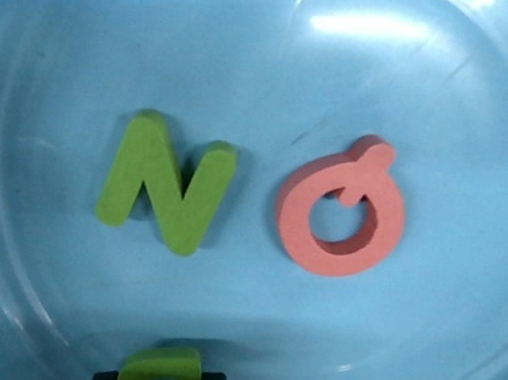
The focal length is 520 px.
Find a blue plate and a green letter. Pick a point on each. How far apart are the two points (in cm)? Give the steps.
Blue plate: pixel (302, 20), depth ≈ 12.5 cm
Green letter: pixel (146, 162), depth ≈ 13.0 cm
Offset across the image ≈ 5.1 cm
Depth offset = 13.0 − 12.5 = 0.5 cm
Total distance = √(offset across the image² + depth offset²) = √(5.1² + 0.5²) = 5.1 cm
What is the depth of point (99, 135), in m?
0.136
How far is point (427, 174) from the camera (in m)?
0.137
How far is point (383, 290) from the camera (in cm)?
15.0
